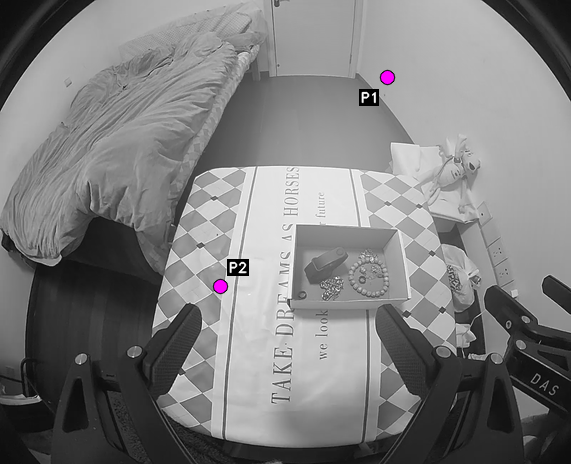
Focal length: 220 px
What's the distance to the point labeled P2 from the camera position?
36.7 centimetres
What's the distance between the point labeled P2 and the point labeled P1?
186.5 centimetres
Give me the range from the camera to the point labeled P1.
122.9 centimetres
